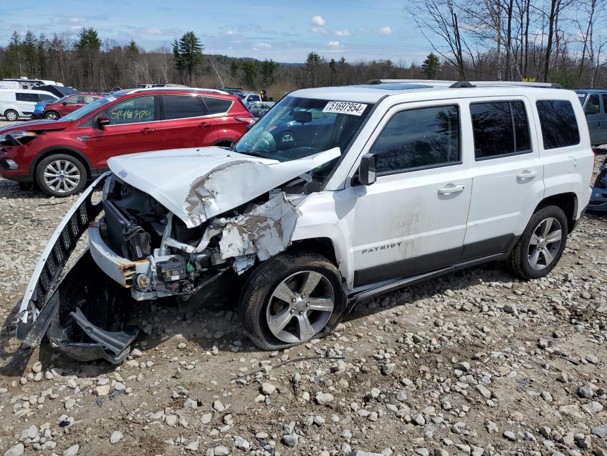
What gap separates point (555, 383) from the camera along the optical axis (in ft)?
11.7

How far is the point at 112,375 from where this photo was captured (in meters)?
3.54

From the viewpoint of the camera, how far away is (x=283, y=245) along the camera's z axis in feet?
11.2

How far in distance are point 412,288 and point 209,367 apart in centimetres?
232

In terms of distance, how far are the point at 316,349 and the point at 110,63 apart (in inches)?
3421

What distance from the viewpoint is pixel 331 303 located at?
12.8 ft

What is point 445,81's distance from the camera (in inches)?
200

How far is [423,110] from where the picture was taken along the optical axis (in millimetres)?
4078

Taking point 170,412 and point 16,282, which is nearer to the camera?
point 170,412

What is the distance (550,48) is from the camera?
37.7 ft

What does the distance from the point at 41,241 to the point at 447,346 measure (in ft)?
16.9

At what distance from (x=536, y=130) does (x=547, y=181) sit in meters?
0.52

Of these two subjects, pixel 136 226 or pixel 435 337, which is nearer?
pixel 136 226

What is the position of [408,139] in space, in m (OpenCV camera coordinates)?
(0.86, -0.73, 4.02)

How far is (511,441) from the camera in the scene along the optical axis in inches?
118

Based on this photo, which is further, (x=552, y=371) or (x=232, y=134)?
(x=232, y=134)

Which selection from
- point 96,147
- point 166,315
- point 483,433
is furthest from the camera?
point 96,147

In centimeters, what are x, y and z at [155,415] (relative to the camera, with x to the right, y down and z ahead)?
(-95, 120, 313)

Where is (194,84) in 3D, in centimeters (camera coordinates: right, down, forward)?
(-1735, -2269, 7775)

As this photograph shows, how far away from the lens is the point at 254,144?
4.55 metres

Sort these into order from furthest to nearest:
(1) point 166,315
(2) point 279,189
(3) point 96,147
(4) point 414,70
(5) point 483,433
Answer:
(4) point 414,70 → (3) point 96,147 → (1) point 166,315 → (2) point 279,189 → (5) point 483,433

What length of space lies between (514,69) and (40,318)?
12449 mm

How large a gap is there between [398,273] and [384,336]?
1.78 feet
